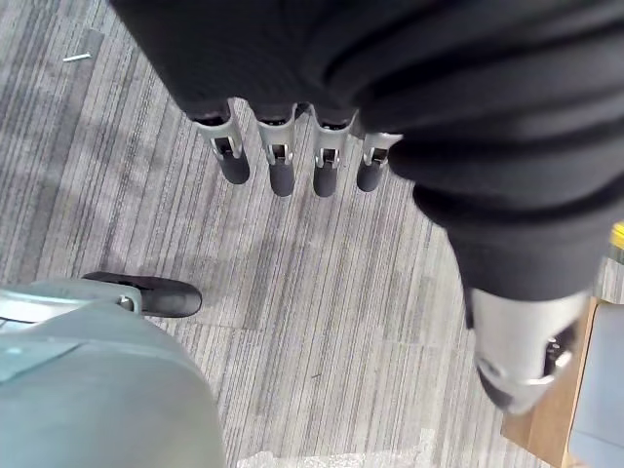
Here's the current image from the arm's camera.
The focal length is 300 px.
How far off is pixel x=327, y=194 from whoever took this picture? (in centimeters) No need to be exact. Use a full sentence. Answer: From the viewpoint of this photo, pixel x=327, y=194 is 19 cm away.
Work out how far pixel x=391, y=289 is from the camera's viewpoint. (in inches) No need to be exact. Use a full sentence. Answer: The range from the camera to pixel x=391, y=289 is 28 in.
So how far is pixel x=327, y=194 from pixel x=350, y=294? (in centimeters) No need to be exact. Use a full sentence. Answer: As the crow flies, pixel x=327, y=194 to pixel x=350, y=294 is 50 cm.
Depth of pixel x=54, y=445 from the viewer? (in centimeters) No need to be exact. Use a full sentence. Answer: Along the camera's viewing axis, pixel x=54, y=445 is 11 cm out.
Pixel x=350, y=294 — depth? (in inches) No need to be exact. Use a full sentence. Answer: From where the picture was taken, pixel x=350, y=294 is about 26 in away.
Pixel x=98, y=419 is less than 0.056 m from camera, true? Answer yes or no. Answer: No
